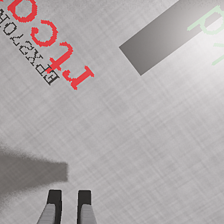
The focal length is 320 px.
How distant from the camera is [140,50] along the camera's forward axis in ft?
0.592

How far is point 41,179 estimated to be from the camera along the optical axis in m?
0.206

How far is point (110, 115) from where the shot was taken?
0.632 feet

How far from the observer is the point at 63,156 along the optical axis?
0.659ft

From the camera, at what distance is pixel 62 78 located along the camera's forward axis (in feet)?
0.603

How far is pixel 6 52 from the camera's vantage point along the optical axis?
17.7cm
